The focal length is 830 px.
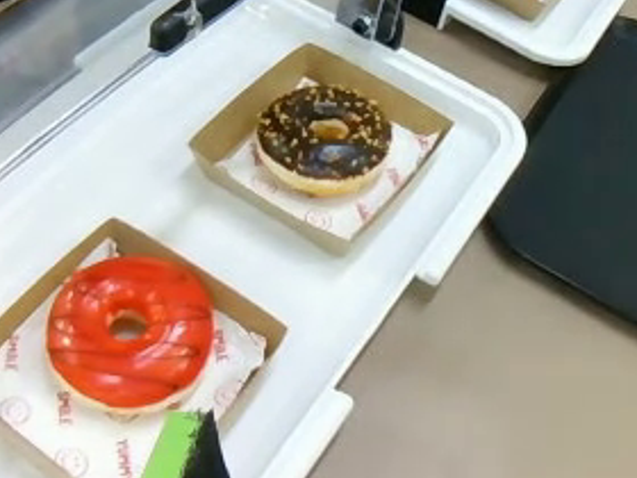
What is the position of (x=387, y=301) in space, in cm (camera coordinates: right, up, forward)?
(4.3, -3.9, 51.1)

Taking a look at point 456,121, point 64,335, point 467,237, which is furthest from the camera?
point 456,121

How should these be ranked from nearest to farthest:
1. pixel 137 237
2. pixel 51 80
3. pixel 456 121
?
1. pixel 51 80
2. pixel 137 237
3. pixel 456 121

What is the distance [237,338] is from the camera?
0.477 meters

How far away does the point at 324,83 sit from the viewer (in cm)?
62.3

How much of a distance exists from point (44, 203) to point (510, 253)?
31.9cm

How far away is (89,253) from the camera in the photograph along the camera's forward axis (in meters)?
0.495

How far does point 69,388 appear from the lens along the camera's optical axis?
1.487ft

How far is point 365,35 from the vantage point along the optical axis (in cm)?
62.9

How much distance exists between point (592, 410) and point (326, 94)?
0.290 meters

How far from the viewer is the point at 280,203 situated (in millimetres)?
549

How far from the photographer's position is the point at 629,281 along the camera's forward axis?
56.5cm

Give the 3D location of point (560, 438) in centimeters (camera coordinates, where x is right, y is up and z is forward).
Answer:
(14.6, -12.4, 48.2)

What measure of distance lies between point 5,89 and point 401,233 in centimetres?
29.2

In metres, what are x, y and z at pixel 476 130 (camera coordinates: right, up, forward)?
(0.120, 0.082, 0.616)

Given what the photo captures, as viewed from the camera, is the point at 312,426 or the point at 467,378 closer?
the point at 312,426

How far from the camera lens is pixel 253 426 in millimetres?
457

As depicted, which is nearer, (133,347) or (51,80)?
(51,80)

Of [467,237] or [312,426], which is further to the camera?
[467,237]

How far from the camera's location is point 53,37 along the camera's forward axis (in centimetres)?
36.2

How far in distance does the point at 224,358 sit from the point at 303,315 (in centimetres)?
6.2

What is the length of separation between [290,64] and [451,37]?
0.564 feet

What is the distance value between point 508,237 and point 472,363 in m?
0.103
